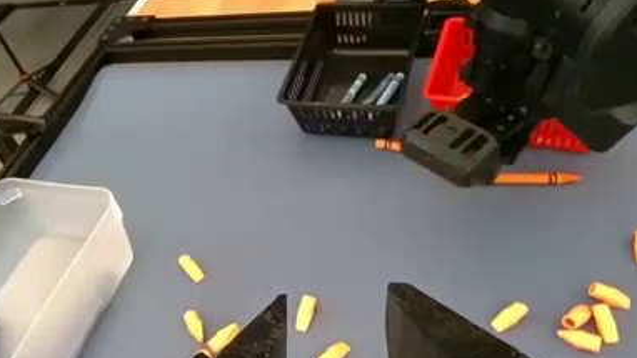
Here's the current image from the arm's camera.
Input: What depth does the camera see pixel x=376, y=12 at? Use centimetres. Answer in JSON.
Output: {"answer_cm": 57.0}
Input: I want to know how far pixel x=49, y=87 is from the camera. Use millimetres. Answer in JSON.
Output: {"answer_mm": 2307}
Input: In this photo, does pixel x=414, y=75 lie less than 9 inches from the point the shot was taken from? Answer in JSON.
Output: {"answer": false}
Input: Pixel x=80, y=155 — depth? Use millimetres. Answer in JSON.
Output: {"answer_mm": 555}
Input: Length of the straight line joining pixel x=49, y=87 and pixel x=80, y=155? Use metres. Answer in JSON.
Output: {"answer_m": 2.021}
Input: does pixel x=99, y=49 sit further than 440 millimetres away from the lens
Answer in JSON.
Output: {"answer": true}
